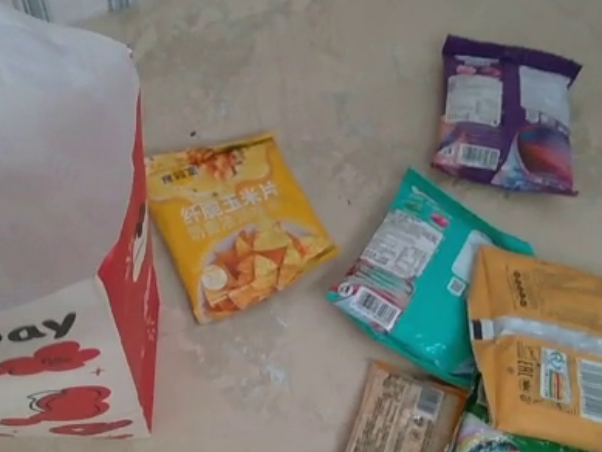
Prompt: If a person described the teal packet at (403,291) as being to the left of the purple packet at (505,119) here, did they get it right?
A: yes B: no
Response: A: yes

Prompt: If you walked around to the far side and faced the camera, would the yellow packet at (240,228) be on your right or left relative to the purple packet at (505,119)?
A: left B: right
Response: B: right

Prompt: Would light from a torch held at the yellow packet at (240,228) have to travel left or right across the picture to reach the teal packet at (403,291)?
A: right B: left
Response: A: right

